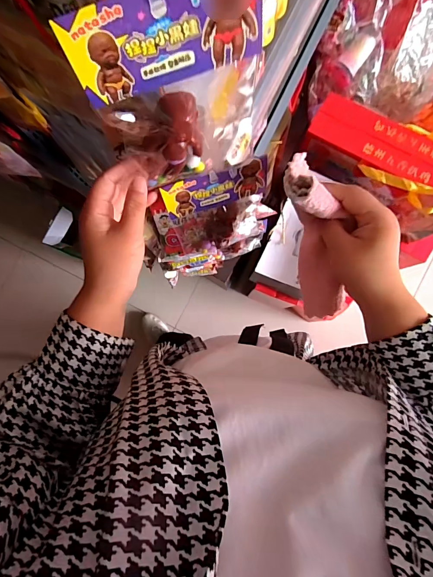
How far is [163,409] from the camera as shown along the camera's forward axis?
0.235m

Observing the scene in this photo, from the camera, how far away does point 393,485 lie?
0.208 metres

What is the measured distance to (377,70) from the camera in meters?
1.278

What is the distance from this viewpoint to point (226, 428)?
0.232 meters

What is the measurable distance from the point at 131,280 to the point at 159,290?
1088 millimetres

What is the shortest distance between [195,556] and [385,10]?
152.1cm

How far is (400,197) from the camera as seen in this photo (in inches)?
36.77

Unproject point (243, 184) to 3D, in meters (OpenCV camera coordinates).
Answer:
(0.029, -0.121, 0.397)

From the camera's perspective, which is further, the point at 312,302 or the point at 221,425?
the point at 312,302

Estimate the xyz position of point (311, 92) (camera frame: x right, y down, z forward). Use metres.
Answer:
(0.336, -0.709, 1.259)

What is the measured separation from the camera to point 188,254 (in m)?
0.518

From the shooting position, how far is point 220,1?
0.654 ft

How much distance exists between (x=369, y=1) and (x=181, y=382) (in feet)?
4.678

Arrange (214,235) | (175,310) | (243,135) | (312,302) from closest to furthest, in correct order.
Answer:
(312,302)
(214,235)
(243,135)
(175,310)

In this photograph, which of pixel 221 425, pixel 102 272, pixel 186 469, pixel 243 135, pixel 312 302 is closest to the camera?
pixel 186 469

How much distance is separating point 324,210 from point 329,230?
0.088ft

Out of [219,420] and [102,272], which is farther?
[102,272]

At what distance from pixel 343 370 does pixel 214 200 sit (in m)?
0.251

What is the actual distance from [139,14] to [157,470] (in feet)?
0.876

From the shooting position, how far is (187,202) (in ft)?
1.293

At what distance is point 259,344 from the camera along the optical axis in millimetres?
478

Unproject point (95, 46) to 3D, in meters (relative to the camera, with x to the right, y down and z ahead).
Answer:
(-0.074, -0.146, 0.199)

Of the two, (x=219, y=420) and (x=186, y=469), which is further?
(x=219, y=420)
